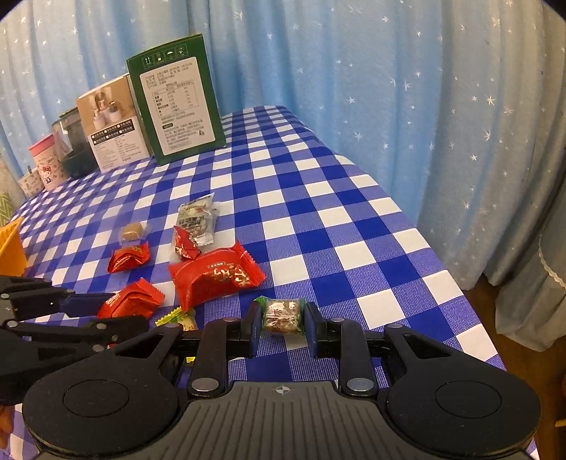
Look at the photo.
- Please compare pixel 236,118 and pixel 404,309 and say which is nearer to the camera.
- Pixel 404,309
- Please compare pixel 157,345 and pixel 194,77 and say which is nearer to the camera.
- Pixel 157,345
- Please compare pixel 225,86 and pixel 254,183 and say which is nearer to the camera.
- Pixel 254,183
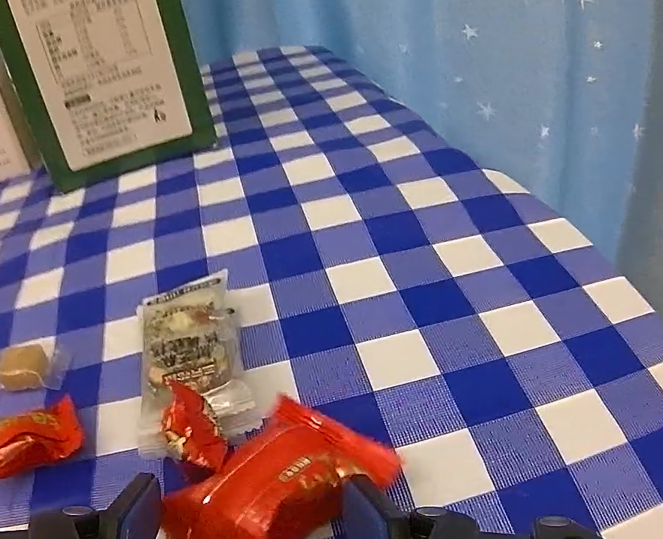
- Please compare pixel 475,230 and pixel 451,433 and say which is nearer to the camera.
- Pixel 451,433
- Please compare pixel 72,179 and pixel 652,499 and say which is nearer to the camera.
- Pixel 652,499
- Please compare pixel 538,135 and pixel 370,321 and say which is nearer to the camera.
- Pixel 370,321
